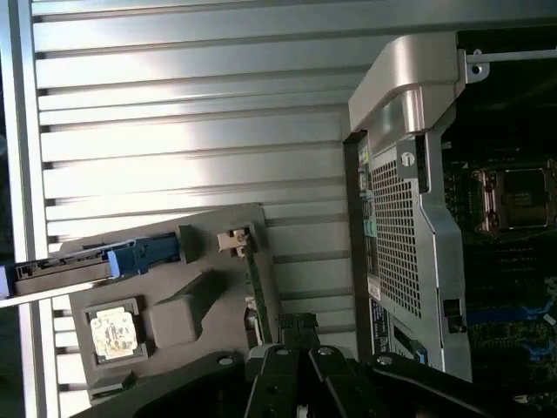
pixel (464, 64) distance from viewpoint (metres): 0.205
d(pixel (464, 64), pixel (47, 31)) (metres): 0.413
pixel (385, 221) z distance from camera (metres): 0.286
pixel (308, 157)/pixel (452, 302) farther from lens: pixel (308, 157)
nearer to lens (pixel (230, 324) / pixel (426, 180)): pixel (426, 180)
